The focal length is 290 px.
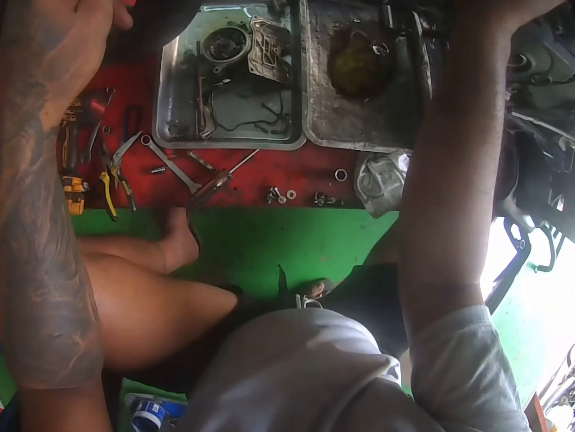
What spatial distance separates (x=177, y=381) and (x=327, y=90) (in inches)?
22.81

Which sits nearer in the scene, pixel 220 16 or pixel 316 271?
pixel 220 16

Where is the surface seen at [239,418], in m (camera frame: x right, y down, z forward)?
(-0.033, 0.164, 0.186)

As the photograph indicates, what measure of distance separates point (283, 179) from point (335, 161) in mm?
114

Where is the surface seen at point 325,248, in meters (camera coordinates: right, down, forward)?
(0.100, 0.083, 0.744)

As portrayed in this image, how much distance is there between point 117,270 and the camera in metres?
0.264

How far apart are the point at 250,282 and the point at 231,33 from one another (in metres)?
0.611

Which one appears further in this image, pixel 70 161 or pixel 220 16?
pixel 220 16

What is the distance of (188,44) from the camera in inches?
19.38

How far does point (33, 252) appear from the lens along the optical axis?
122 mm

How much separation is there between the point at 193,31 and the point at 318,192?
0.442 m

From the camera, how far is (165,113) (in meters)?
0.494

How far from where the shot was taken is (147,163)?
1.701 ft

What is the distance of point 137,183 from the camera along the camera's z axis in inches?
20.44

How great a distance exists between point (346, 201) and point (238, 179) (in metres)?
0.224

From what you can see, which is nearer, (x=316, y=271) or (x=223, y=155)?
(x=223, y=155)

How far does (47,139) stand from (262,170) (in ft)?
1.475

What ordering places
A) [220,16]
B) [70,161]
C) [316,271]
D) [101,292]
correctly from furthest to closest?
[316,271], [220,16], [70,161], [101,292]

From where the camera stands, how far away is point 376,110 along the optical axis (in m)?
0.560

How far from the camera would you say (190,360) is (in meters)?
0.320

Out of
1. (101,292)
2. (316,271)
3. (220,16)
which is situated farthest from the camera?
(316,271)

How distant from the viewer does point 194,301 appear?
34.6 cm

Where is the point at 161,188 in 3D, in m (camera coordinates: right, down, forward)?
(-0.249, -0.058, 0.528)
